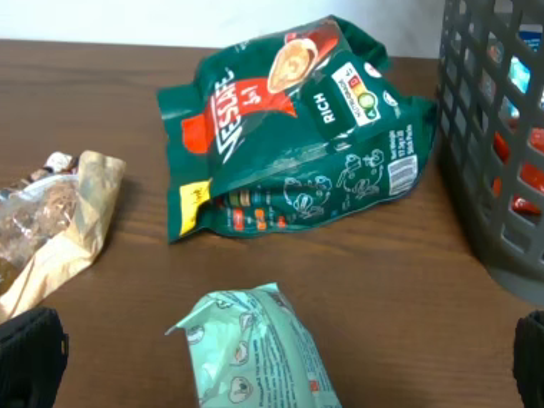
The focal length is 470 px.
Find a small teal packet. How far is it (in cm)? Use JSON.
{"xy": [264, 387], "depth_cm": 20.1}
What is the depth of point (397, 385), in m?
0.251
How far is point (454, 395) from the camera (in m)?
0.248
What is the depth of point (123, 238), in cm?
33.4
